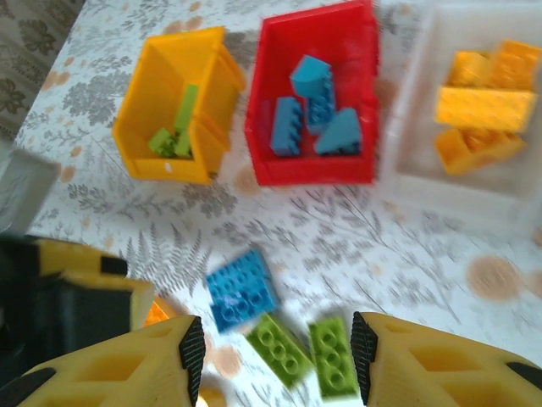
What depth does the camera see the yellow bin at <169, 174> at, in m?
From the lens, the yellow bin at <169, 174> is about 0.396 metres away.
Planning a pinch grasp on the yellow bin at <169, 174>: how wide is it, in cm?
The yellow bin at <169, 174> is approximately 13.3 centimetres in width.
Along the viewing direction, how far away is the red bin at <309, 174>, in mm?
In camera coordinates, the red bin at <309, 174> has a depth of 326 millimetres.
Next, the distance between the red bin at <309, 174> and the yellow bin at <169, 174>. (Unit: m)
The red bin at <309, 174> and the yellow bin at <169, 174> are 0.175 metres apart.
